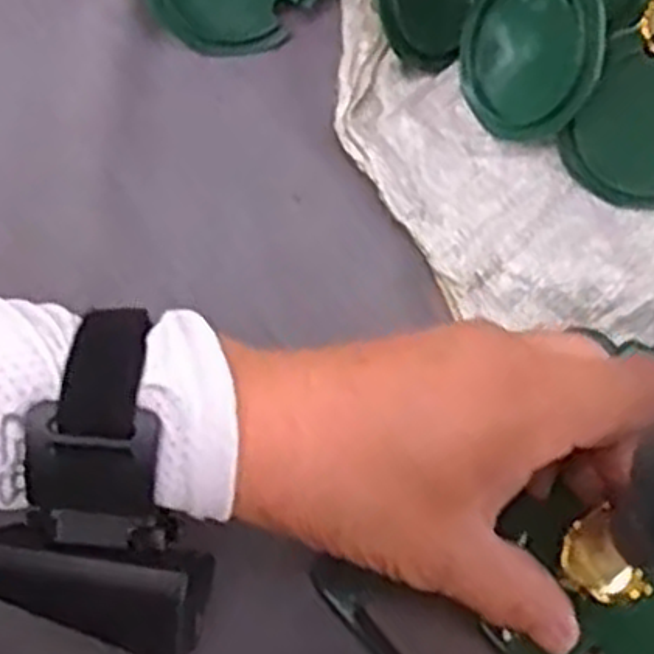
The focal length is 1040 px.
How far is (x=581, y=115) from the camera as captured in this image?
415mm

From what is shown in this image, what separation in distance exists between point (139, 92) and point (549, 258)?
0.19 m

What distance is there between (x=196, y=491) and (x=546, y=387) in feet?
0.32

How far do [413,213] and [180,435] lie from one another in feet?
0.61

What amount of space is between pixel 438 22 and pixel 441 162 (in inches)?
2.44

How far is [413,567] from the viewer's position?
0.973ft

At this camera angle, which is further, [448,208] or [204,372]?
[448,208]

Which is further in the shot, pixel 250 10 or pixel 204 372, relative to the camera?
pixel 250 10

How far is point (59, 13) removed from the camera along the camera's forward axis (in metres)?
0.46

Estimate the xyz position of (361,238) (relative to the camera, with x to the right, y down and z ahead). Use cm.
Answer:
(1.4, -3.7, 42.7)

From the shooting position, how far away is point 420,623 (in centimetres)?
34.8

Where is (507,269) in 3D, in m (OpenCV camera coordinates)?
(0.072, -0.023, 0.418)

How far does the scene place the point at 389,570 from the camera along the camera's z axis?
297mm

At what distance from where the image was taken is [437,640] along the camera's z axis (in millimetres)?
346

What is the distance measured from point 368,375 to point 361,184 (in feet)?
0.53

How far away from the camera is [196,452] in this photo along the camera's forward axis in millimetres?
278

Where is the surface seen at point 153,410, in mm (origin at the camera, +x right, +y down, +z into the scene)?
(-47, 22, 280)

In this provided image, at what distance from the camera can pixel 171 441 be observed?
279 mm

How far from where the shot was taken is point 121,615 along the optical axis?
311mm
